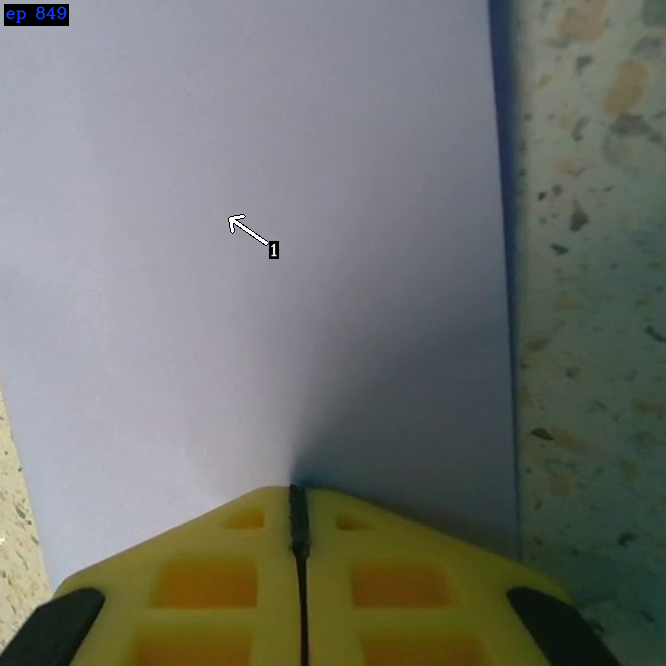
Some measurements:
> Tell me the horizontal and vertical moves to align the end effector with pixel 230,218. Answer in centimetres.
left by 1.0, up by 4.4
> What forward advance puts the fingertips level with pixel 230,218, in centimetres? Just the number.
1.0
